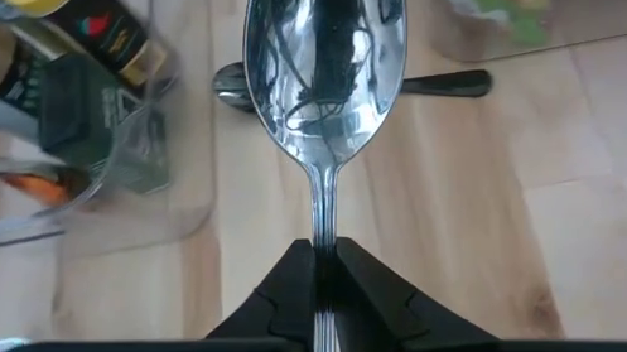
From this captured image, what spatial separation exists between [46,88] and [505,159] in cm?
25.2

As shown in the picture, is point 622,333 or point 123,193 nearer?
point 622,333

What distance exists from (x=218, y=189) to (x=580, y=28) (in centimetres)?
23.5

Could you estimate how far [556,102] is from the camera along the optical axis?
0.758ft

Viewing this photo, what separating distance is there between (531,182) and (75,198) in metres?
0.27

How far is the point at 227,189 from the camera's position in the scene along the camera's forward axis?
266 mm

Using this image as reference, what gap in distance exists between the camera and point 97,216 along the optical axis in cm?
28.5

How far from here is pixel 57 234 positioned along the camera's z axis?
29.0cm

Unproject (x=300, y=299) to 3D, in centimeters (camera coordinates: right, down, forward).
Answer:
(-0.2, 2.2, 7.1)

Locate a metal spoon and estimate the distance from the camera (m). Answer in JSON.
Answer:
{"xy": [323, 49], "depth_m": 0.097}

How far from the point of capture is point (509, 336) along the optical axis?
20.0cm

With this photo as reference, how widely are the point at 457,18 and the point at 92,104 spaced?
0.22 m

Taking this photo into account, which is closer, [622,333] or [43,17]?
[622,333]

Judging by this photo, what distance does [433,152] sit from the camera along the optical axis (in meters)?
0.24

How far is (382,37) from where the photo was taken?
0.10 metres

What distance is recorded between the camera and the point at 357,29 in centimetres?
9.7

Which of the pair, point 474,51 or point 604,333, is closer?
point 604,333

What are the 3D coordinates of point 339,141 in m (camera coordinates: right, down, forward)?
(0.006, -0.008, 0.099)
